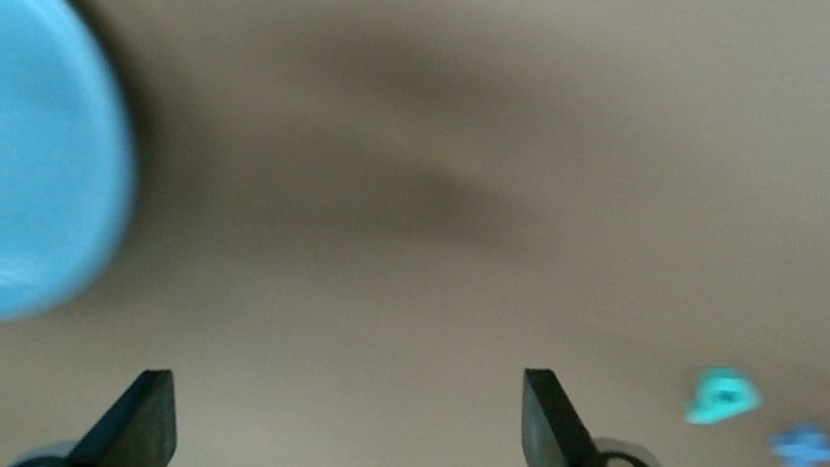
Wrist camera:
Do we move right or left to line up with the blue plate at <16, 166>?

Left.

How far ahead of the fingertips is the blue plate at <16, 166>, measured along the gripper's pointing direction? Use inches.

4.6in.

